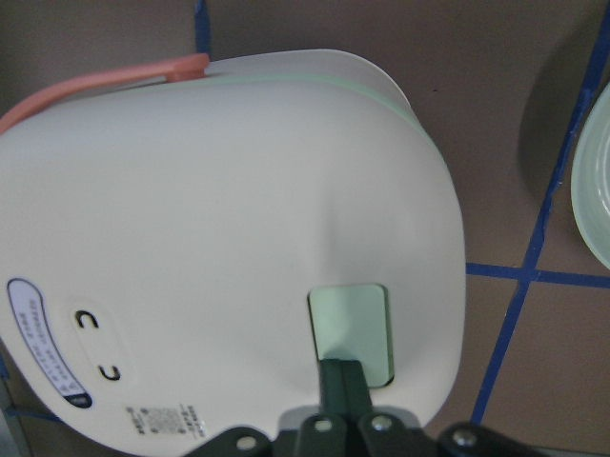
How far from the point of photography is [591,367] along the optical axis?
1.198ft

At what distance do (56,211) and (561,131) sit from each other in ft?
0.940

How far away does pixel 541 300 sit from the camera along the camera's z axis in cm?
34.1

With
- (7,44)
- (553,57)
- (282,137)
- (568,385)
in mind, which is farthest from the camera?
(568,385)

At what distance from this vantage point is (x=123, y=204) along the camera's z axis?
13.4 centimetres

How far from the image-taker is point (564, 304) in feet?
1.116

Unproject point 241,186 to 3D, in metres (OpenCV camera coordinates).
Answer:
(-0.020, -0.011, 0.127)

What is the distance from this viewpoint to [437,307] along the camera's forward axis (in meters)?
0.145

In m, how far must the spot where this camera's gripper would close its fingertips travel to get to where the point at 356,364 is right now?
0.015

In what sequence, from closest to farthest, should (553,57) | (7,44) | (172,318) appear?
(172,318), (553,57), (7,44)

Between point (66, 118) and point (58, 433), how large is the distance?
0.494 metres

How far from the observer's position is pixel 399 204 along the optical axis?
130 mm

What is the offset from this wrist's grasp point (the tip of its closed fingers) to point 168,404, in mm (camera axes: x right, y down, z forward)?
(-66, 9, 11)

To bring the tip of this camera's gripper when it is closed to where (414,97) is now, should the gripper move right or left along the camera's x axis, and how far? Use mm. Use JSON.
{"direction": "right", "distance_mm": 56}

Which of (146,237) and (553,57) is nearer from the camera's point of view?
(146,237)

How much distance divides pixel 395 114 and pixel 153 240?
0.276 ft

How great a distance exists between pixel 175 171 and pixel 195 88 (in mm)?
30

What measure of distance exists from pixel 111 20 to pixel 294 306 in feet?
0.817

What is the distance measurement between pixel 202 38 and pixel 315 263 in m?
0.213

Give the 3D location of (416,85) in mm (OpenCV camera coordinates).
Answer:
(68, -90, 281)

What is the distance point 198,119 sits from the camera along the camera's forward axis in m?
0.129

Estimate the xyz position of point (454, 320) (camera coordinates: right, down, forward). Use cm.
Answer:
(4.9, 3.3, 15.1)

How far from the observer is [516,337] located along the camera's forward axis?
36.0cm

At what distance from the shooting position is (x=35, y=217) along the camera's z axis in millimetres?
139

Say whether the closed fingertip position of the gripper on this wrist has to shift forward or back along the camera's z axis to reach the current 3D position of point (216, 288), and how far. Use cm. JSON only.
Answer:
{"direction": "back", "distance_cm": 1.8}

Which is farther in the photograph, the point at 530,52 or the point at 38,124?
the point at 530,52

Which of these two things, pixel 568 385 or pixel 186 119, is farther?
pixel 568 385
